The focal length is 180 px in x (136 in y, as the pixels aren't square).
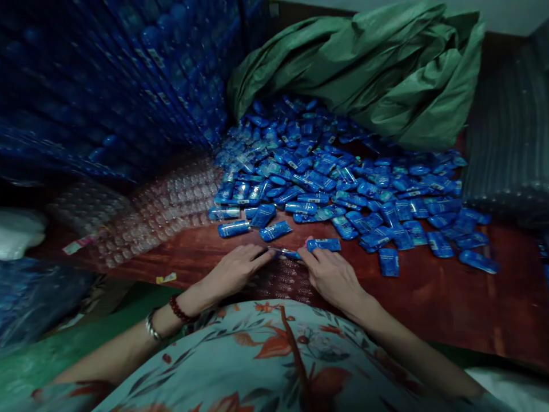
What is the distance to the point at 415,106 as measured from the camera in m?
0.32

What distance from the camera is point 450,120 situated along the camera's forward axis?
12.01 inches

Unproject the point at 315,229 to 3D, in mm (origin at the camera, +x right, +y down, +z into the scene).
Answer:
(93, 72, 408)

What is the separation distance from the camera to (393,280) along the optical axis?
0.37m

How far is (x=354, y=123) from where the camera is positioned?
1.572 ft

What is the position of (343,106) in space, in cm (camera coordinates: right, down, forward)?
(15.1, -28.8, 38.5)

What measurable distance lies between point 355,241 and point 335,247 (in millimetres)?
54

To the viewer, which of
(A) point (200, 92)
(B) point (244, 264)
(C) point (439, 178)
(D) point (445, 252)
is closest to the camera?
(B) point (244, 264)

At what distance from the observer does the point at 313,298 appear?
1.144 feet

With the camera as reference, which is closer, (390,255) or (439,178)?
(390,255)

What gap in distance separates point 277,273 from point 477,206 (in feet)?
1.70

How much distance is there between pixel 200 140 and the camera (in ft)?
1.45

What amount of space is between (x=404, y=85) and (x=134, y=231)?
2.028 feet

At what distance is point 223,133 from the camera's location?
456mm

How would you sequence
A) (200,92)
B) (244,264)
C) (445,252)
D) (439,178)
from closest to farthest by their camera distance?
(244,264) → (200,92) → (445,252) → (439,178)

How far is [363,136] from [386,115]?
0.14 metres

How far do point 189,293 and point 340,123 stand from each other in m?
0.61

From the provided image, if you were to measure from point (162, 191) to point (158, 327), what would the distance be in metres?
0.34

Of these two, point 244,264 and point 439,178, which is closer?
point 244,264

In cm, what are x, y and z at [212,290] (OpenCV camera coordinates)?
(-9.1, 16.5, 27.0)

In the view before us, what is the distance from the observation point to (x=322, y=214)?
397mm

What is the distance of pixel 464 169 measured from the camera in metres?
0.45
